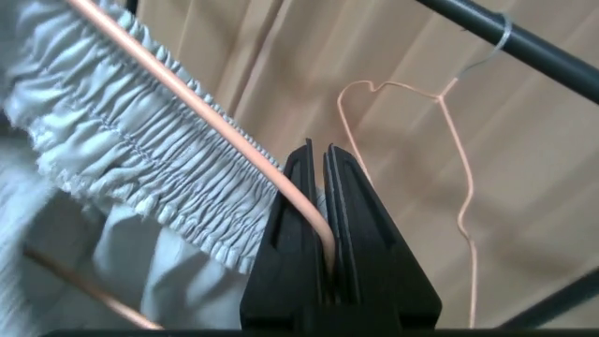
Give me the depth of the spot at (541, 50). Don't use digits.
Two hundred sixty-four millimetres
